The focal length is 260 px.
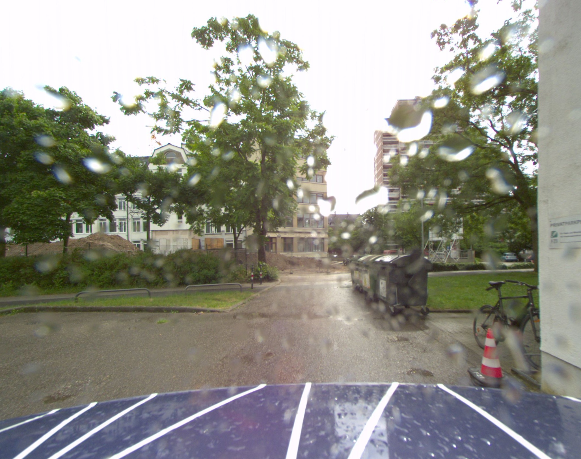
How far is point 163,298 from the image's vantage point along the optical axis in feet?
32.5

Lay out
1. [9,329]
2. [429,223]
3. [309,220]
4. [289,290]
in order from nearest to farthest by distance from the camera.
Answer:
[9,329], [289,290], [429,223], [309,220]

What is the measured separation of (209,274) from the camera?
42.9 ft

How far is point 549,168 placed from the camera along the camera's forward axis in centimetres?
228

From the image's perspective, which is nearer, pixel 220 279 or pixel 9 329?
pixel 9 329

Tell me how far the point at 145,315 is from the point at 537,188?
8.01m

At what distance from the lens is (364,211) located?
55708mm

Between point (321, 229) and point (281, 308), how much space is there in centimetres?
3816

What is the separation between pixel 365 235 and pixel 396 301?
51.7 m

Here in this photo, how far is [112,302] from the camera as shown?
339 inches

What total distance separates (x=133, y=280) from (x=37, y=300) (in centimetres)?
316

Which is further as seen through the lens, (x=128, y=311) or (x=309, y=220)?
(x=309, y=220)

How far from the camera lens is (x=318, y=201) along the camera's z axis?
4951cm

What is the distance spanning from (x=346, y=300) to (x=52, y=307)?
9.05 meters

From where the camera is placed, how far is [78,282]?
12.0m

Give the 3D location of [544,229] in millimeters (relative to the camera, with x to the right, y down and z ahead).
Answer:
(2394, -7, 2257)

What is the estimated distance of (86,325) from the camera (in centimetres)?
637

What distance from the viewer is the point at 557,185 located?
2166 millimetres

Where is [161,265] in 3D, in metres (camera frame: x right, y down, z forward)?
(-6.47, 1.85, 13.39)

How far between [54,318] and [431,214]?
63.3ft

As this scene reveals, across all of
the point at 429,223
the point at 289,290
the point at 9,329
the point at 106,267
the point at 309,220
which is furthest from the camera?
the point at 309,220

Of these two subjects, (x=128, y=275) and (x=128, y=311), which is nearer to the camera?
(x=128, y=311)

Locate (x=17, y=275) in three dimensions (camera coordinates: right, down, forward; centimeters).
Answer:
(-1215, 212, 1231)
